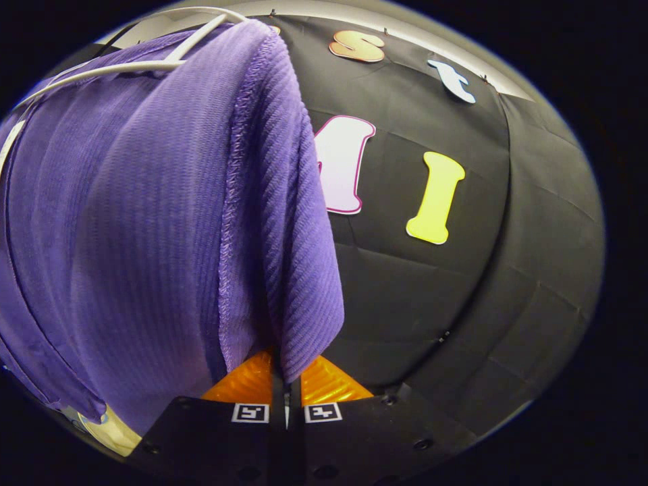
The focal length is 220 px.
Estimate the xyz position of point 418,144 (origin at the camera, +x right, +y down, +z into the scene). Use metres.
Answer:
(0.272, -0.303, 0.495)

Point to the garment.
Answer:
(175, 223)

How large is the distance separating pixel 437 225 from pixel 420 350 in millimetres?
557

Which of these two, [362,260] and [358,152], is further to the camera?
[362,260]

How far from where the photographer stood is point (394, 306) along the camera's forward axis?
2.035 ft

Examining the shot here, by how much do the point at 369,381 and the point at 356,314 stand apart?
0.467m

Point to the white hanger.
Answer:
[120,67]

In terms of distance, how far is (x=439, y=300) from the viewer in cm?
63.0

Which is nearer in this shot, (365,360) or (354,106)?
(354,106)

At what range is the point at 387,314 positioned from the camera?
628 mm

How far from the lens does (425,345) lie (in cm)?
69.5

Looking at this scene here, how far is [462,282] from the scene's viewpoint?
0.619m

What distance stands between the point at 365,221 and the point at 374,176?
13.2 centimetres

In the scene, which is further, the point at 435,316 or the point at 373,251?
the point at 435,316

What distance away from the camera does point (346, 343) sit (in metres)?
0.655

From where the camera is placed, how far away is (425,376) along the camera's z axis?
30.37 inches

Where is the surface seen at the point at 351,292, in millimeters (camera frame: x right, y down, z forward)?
(81, 158, 595)

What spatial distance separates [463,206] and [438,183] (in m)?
0.122

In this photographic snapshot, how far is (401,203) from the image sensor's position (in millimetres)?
533
